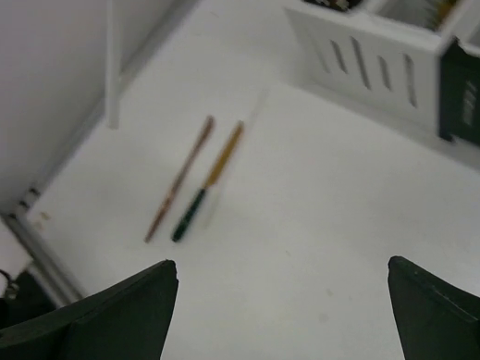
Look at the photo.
What left-right shift would put the TCP in line with the dark-handled gold knife at (210, 180)?
Answer:
Roughly 11.2 centimeters left.
Is the copper utensil at (182, 175) right of the gripper or left of it?
Answer:
For the copper utensil at (182, 175), it's left.
How much distance separates the camera from the copper utensil at (182, 175)?
Answer:
Maybe 53.4 centimeters.
How far should I advance the hand so its fingertips are level with the dark-handled gold knife at (210, 180)?
Answer:
It's 29.1 centimeters.
